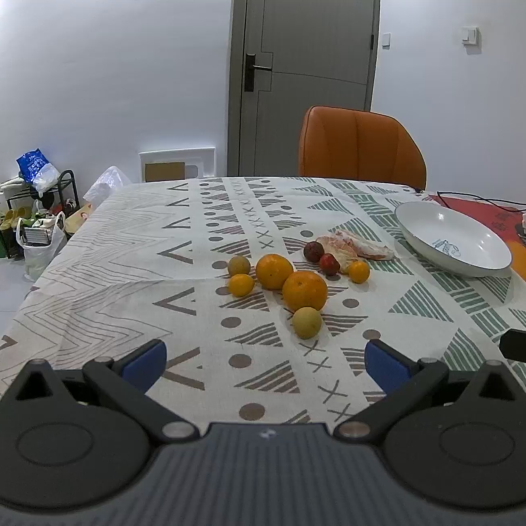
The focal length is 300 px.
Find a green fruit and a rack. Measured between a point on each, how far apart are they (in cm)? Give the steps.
Green fruit: at (307, 320), depth ≈ 26.0 cm
Rack: at (66, 178), depth ≈ 154.4 cm
Difference in the image plane ≈ 145.4 cm
Depth difference = 154.4 - 26.0 = 128.4 cm
Straight-line distance = sqrt(difference in the image plane^2 + depth difference^2) = sqrt(145.4^2 + 128.4^2) = 194.0 cm
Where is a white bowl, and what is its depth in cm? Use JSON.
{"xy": [448, 238], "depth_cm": 44.7}
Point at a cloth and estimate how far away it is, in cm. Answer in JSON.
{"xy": [143, 271], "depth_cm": 32.9}
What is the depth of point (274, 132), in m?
1.701
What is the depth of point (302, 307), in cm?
27.8
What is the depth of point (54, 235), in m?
1.339
